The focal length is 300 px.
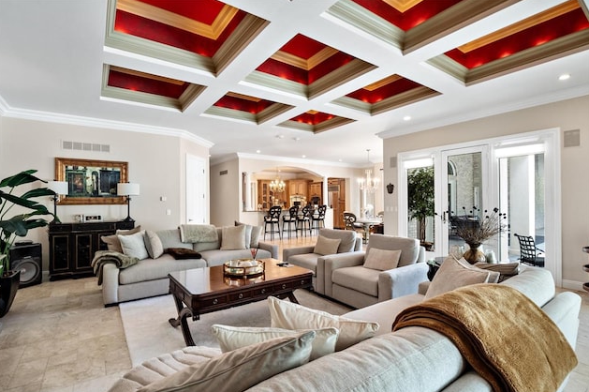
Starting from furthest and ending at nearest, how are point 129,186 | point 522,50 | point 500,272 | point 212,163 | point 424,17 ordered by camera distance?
point 212,163 → point 129,186 → point 522,50 → point 424,17 → point 500,272

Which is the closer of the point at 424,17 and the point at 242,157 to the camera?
the point at 424,17

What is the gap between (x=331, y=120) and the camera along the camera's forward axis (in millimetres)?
6139

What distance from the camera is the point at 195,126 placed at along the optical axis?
587 centimetres

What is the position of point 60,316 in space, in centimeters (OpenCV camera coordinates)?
(-262, 135, 332)

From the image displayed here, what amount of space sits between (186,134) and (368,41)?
15.2ft

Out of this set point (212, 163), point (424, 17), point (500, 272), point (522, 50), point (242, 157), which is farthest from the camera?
point (212, 163)

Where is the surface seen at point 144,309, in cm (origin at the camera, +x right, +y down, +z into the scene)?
(-178, 134, 352)

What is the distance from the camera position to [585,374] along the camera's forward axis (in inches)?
85.5

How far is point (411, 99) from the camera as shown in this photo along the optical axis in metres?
4.59

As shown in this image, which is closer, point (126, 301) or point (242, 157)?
point (126, 301)

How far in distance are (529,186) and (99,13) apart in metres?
5.76

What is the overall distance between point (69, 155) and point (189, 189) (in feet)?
7.36

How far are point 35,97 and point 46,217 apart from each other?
2047 mm

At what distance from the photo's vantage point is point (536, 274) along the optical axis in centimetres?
190

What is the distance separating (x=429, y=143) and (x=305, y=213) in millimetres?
5357

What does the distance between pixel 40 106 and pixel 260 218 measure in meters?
6.35

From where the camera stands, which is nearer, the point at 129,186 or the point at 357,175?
the point at 129,186

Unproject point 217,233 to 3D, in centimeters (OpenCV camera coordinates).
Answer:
(-133, 66, 516)

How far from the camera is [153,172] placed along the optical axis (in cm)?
598

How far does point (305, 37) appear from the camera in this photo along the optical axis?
11.6ft

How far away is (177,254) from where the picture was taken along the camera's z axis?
4217 mm

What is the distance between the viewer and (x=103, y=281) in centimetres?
361
